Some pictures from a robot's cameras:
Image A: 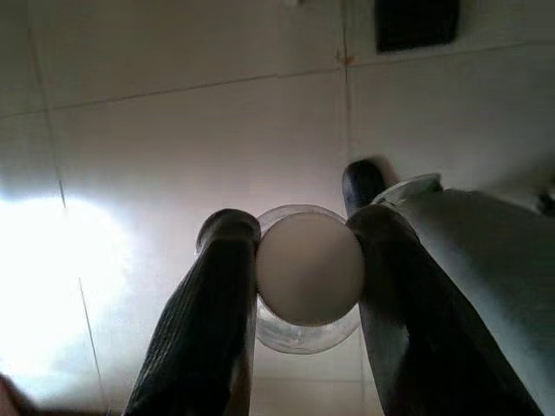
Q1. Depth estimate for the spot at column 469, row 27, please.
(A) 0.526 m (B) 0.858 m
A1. A

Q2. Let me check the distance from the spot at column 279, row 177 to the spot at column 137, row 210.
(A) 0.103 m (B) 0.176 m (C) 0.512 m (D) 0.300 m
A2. D

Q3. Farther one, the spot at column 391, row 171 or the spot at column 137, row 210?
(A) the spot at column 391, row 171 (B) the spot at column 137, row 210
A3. B

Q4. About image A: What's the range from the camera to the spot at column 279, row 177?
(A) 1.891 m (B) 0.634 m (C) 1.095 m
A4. B

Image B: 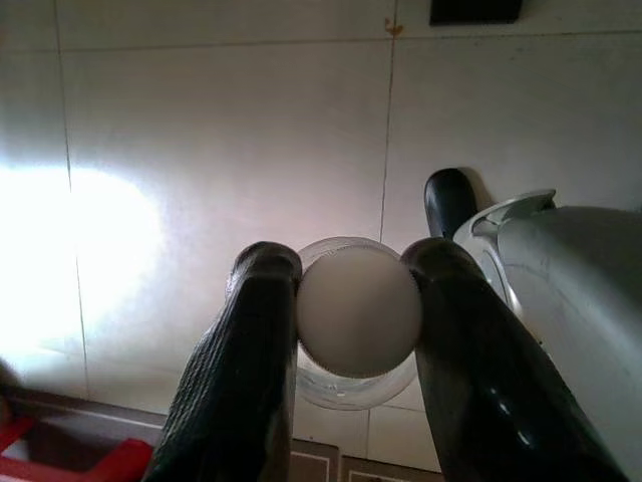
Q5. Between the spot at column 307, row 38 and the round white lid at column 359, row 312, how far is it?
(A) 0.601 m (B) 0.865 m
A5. A

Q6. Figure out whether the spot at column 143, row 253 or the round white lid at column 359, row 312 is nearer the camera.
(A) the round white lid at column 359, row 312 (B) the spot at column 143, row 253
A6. A

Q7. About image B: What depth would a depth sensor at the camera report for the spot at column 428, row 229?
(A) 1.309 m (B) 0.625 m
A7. B

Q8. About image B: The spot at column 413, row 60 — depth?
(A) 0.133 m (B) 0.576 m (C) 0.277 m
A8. B

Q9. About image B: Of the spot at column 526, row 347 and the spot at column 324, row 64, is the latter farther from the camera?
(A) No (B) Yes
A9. B

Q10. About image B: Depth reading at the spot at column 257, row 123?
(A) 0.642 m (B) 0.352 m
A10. A

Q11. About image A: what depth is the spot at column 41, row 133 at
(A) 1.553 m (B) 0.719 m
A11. B

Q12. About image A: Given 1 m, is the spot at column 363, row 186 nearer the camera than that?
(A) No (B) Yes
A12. B

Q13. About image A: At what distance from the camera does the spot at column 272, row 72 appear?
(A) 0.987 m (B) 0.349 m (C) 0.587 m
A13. C

